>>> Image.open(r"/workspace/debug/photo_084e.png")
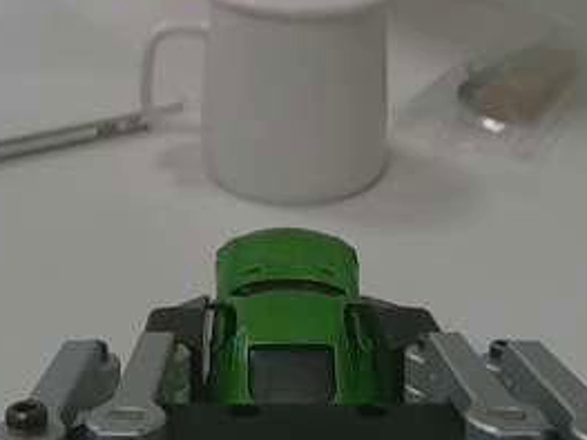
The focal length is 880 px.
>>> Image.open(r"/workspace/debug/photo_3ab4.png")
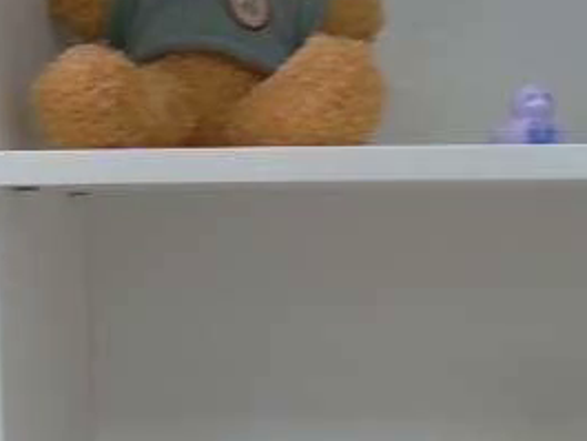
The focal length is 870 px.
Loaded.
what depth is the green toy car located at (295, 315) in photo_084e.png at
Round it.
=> 20 cm
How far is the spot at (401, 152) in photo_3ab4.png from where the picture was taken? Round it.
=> 47 cm
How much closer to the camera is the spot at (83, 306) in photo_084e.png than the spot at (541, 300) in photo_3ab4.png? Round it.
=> 37 cm
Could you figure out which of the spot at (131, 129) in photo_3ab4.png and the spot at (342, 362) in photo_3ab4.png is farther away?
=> the spot at (342, 362) in photo_3ab4.png
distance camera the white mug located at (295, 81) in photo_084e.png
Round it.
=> 39 cm
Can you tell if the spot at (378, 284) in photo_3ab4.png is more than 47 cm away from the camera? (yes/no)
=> yes
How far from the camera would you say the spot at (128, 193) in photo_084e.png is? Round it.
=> 42 cm
